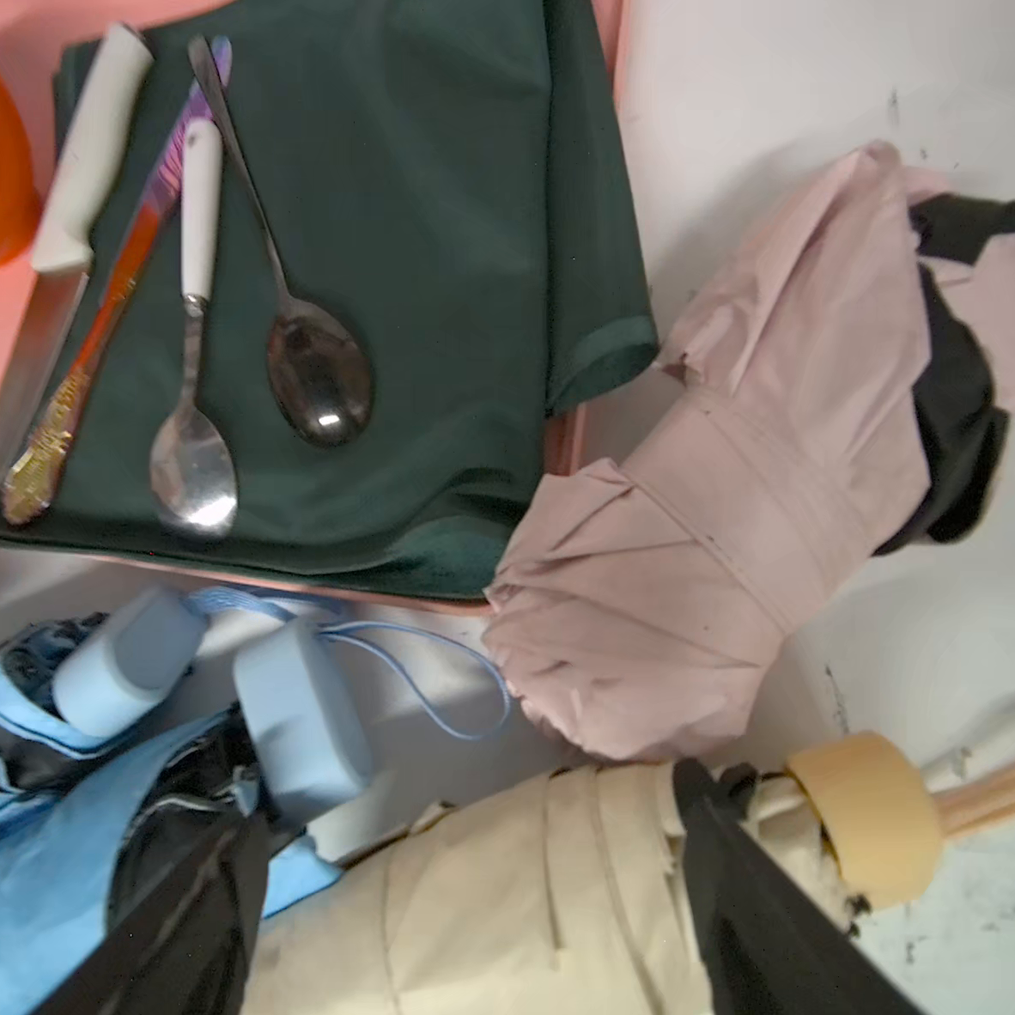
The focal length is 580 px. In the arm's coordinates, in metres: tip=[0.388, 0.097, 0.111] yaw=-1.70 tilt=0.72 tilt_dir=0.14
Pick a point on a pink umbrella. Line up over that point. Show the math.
Pink umbrella: pixel (712, 534)
Spot straight below the gripper: (522, 768)
Gap right in the picture: about 0.049 m
Gap up in the picture: about 0.054 m
Picture right, in the arm's axes = (cos(yaw), sin(yaw)) = (cos(-1.70), sin(-1.70)) = (-0.129, -0.992)
Picture up, in the arm's axes = (-sin(yaw), cos(yaw)) = (0.992, -0.129)
Move = gap right * picture right + gap up * picture up = 0.049 * (-0.129, -0.992) + 0.054 * (0.992, -0.129) = (0.047, -0.056) m
New position = tip + move = (0.388, 0.097) + (0.047, -0.056) = (0.435, 0.041) m
Distance to move = sqrt(0.047^2 + (-0.056)^2) = 0.073 m
Lined up before moving (within 0.02 m)? 0.073 >= 0.02, so no
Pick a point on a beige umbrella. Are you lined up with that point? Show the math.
Beige umbrella: pixel (491, 893)
Spot straight below the gripper: (522, 768)
Gap right in the picture: about -0.005 m
Gap up in the picture: about -0.023 m
Picture right, in the arm's axes = (cos(yaw), sin(yaw)) = (cos(-1.70), sin(-1.70)) = (-0.129, -0.992)
Picture up, in the arm's axes = (-sin(yaw), cos(yaw)) = (0.992, -0.129)
Move = gap right * picture right + gap up * picture up = -0.005 * (-0.129, -0.992) + (-0.023) * (0.992, -0.129) = (-0.022, 0.008) m
New position = tip + move = (0.388, 0.097) + (-0.022, 0.008) = (0.366, 0.105) m
Distance to move = sqrt((-0.022)^2 + 0.008^2) = 0.023 m
Lined up (within 0.02 m)? 0.023 >= 0.02, so no
